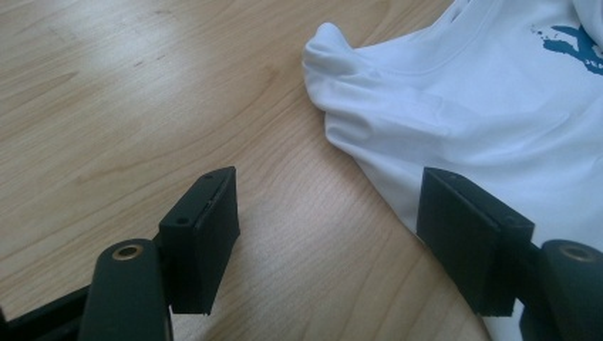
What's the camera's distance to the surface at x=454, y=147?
3.7 inches.
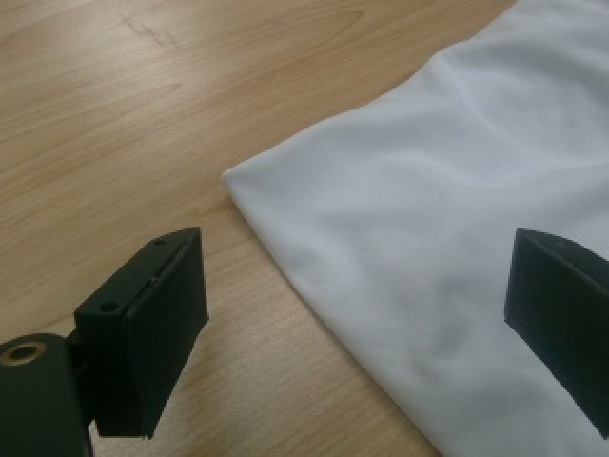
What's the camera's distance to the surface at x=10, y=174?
5.5 inches.
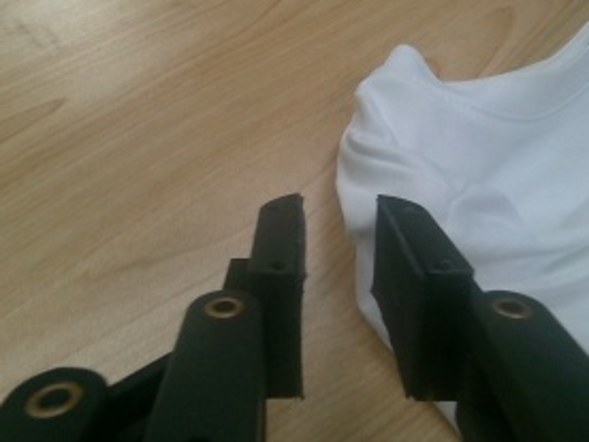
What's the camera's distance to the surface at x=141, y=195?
5.4 inches.
